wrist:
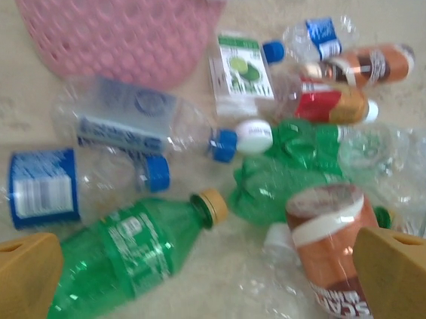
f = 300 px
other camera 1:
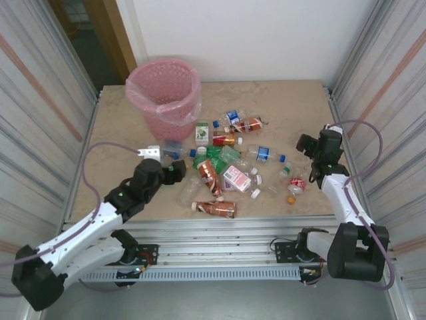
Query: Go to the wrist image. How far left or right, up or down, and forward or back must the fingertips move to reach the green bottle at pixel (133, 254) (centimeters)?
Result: Estimate: 4.4 cm left, 7.6 cm down and 6.3 cm forward.
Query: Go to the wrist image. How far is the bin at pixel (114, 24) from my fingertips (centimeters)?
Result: Estimated at 19.1 cm.
